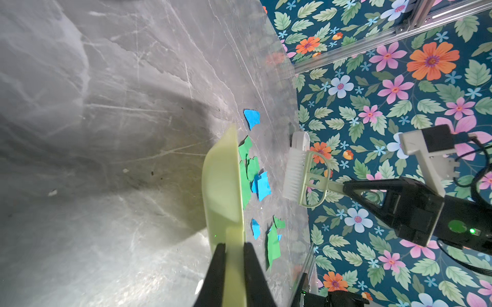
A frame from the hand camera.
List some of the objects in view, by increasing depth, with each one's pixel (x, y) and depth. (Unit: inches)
- green paper scrap: [245, 188]; 11.2 in
- green paper scrap: [243, 149]; 11.3 in
- blue paper scrap: [255, 226]; 11.5 in
- green paper scrap: [253, 167]; 12.3 in
- blue paper scrap: [253, 117]; 13.0 in
- blue paper scrap: [264, 189]; 13.1 in
- green paper scrap: [273, 251]; 13.6 in
- green paper scrap: [279, 224]; 15.7 in

